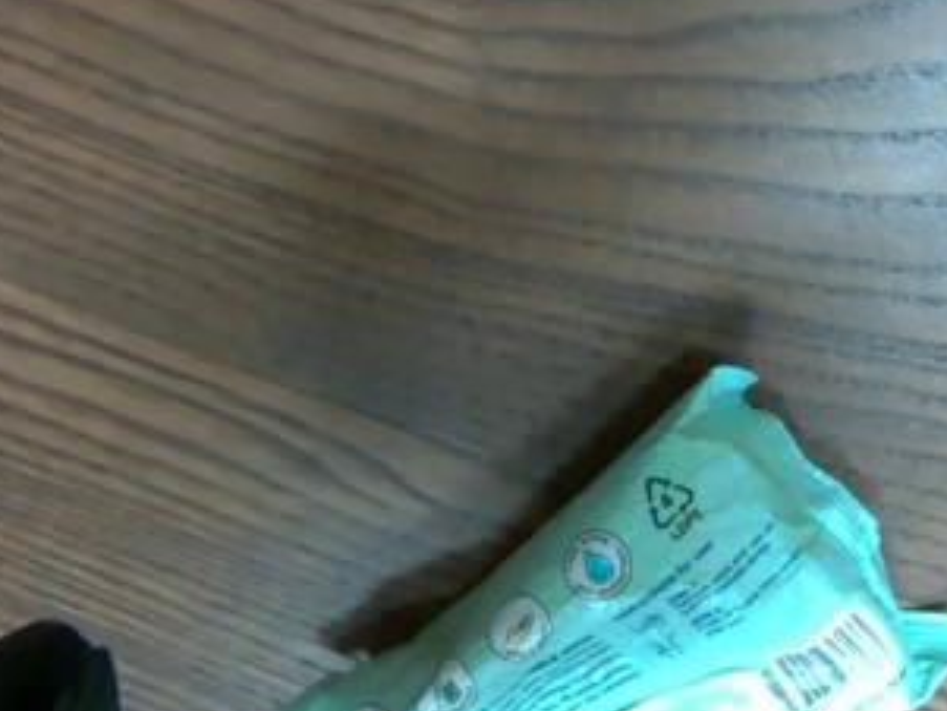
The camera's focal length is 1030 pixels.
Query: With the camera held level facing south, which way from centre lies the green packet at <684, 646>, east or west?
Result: west
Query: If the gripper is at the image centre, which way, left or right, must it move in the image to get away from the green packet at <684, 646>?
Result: left
